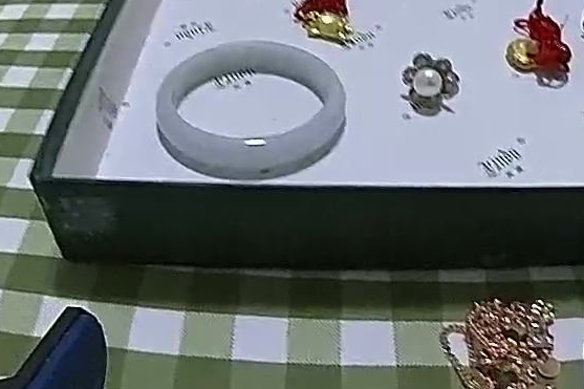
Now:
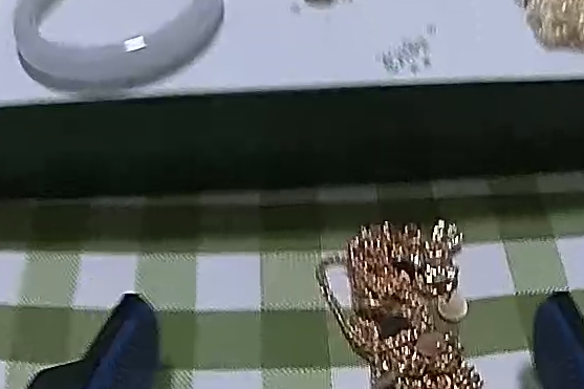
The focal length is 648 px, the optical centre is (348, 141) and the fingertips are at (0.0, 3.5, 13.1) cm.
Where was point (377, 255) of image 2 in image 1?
[491, 324]
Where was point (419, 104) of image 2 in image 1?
[517, 204]
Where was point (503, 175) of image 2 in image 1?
out of view
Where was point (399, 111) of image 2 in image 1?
[501, 209]
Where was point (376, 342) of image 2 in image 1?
out of view
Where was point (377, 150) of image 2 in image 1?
[484, 240]
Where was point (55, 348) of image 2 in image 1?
out of view
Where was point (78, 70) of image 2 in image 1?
[224, 157]
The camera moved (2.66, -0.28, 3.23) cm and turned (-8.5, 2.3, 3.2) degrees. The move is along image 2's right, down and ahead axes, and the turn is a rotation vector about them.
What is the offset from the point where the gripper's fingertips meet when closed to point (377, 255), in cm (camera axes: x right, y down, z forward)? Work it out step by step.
In image 1: (491, 324)
Lens distortion: too large to triangulate
Depth ≈ 13.9 cm
Right of the camera = (x - centre x) × depth / focal length = (377 - 348) × 13.9 / 648 = 0.6 cm
Down from the camera = (y - centre y) × depth / focal length = (255 - 141) × 13.9 / 648 = 2.4 cm
From the fingertips = (right, down, depth) - fingertips = (0.6, 2.4, 13.9) - (0.0, 3.5, 13.1) = (0.6, -1.1, 0.8) cm
Between the fingers? maybe
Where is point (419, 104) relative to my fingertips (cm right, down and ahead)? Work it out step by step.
In image 1: (517, 204)
Lens distortion: too large to triangulate
Depth ≈ 13.3 cm
Right of the camera = (x - centre x) × depth / focal length = (419 - 348) × 13.3 / 648 = 1.5 cm
Down from the camera = (y - centre y) × depth / focal length = (104 - 141) × 13.3 / 648 = -0.8 cm
From the fingertips = (right, down, depth) - fingertips = (1.5, -0.8, 13.3) - (0.0, 3.5, 13.1) = (1.5, -4.3, 0.2) cm
Between the fingers? no
